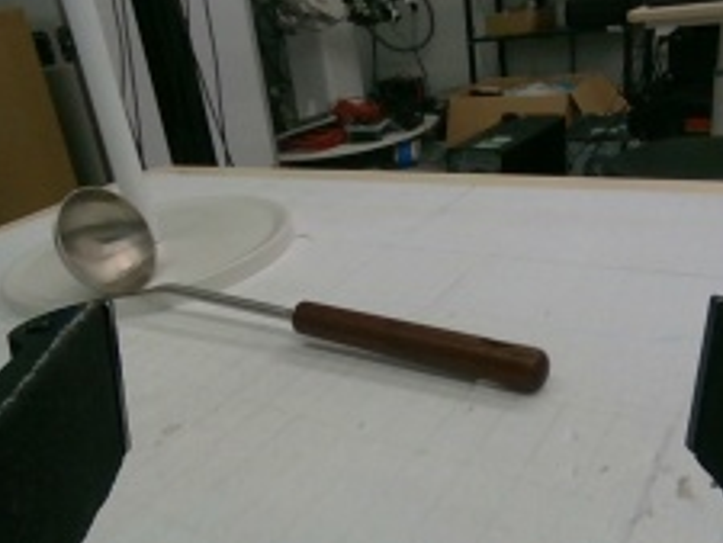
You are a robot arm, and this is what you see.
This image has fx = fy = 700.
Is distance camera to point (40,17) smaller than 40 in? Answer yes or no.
no
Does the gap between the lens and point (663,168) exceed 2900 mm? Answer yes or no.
no
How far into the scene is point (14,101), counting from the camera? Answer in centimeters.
Somewhere near 188 cm.
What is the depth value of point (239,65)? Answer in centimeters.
Depth: 236 cm.
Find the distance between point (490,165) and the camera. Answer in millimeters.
Maybe 1772 mm.
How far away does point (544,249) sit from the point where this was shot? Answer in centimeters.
Maybe 42 cm.
